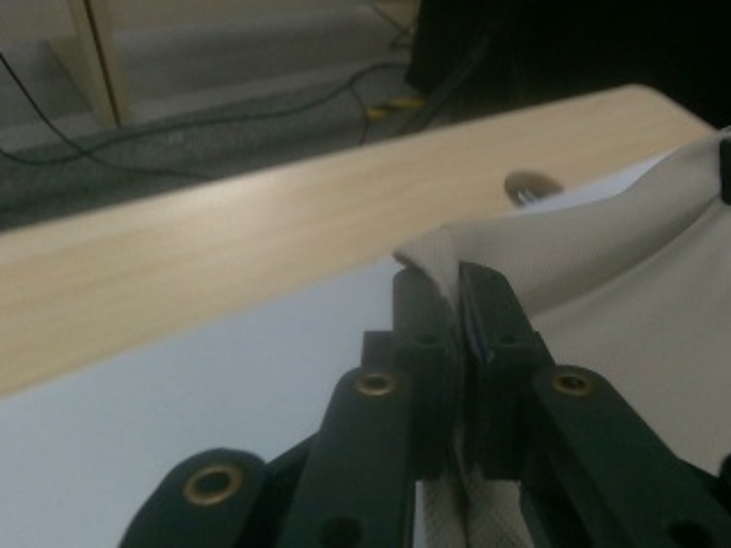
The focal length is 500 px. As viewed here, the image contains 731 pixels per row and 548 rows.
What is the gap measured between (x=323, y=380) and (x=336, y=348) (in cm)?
1.6

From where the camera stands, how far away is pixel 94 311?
22.9 cm

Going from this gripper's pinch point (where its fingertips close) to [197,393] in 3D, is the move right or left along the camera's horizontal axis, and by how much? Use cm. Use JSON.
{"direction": "left", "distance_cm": 7.8}

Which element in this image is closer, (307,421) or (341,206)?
(307,421)

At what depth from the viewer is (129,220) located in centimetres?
26.6

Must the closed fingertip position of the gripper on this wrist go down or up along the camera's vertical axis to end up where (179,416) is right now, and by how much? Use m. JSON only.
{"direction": "down", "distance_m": 0.043}

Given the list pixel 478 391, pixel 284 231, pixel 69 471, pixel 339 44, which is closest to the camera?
pixel 478 391

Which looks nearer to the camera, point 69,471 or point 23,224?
point 69,471

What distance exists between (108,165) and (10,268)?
3.720 ft

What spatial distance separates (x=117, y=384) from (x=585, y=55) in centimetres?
126.9

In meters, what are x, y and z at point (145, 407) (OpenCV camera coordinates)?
(-0.077, 0.047, 0.179)

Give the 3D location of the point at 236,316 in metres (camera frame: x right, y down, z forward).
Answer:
(-0.053, 0.017, 0.209)

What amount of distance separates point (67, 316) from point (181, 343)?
0.217ft

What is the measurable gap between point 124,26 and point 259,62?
51.8cm

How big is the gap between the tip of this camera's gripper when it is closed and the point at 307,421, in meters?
0.094

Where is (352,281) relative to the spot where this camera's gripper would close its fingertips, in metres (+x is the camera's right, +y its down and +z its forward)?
(-0.023, -0.004, 0.117)

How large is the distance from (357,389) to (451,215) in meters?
0.248

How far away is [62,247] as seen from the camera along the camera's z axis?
0.249m

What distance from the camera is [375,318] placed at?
0.217 m

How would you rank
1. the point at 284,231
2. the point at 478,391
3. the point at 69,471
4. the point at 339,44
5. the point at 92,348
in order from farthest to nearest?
the point at 339,44 > the point at 284,231 > the point at 92,348 > the point at 69,471 > the point at 478,391

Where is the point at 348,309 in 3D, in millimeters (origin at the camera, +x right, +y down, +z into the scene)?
(-7, 16, 219)

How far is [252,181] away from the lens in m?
0.298

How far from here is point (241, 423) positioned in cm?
18.0

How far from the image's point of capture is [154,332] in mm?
227

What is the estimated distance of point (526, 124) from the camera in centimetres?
38.9

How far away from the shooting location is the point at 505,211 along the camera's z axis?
32.0 centimetres

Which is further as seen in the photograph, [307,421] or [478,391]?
[307,421]
